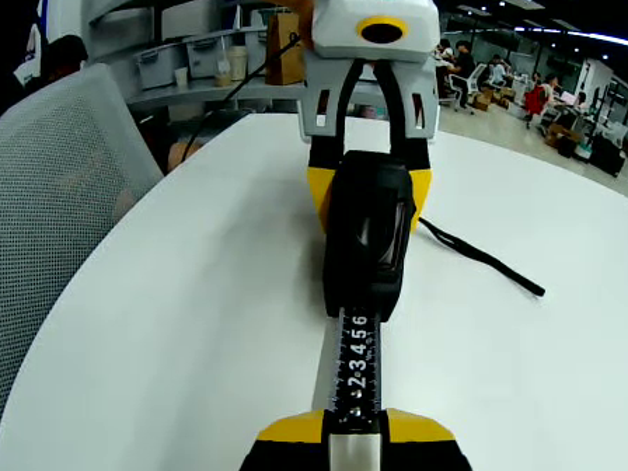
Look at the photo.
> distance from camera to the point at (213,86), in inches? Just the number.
41.3
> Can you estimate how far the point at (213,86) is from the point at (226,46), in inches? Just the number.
7.2
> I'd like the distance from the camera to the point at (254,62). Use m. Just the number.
1.113
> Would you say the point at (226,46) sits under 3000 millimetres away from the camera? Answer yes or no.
yes
